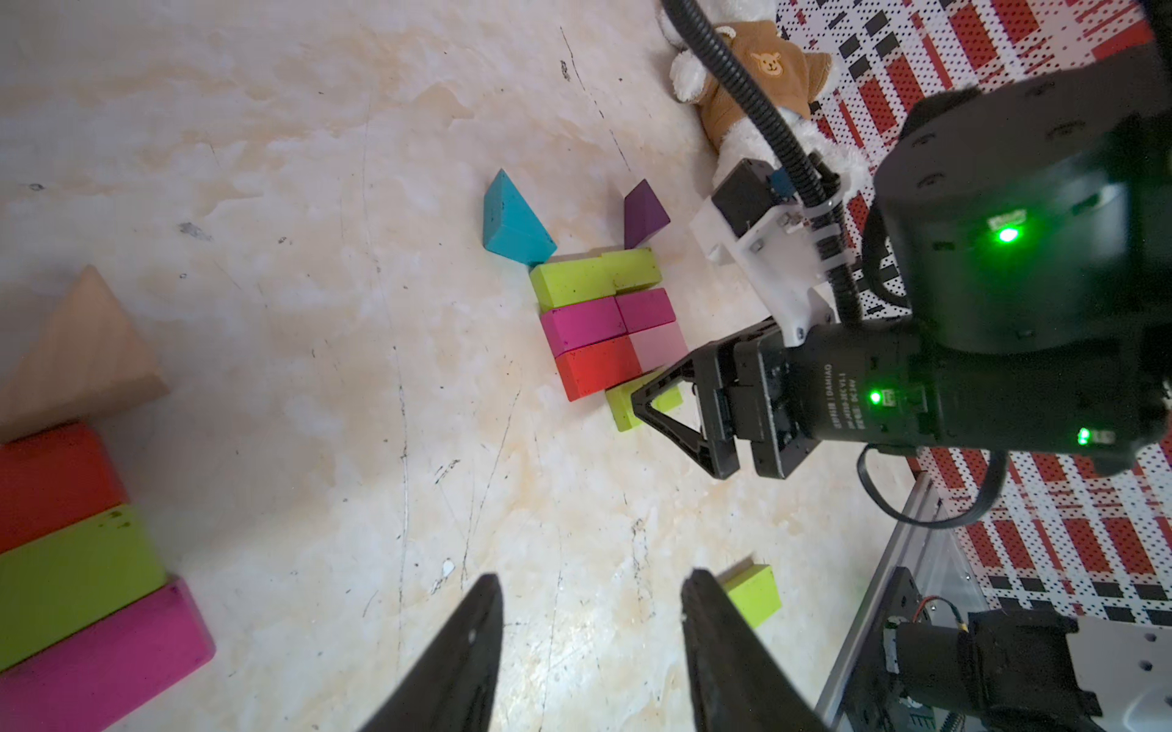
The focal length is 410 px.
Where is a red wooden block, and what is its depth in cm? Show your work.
Pixel: (596, 367)
Edges: (591, 345), (606, 388)
Apparent size = √((606 − 591)² + (388 − 345)²) = 46 px
True size ≈ 2.9 cm
Distance from the camera = focal length × true size / apparent size = 410 × 2.9 / 46 = 25.8 cm
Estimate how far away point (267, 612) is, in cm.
16.4
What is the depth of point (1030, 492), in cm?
53.2
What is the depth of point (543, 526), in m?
0.241
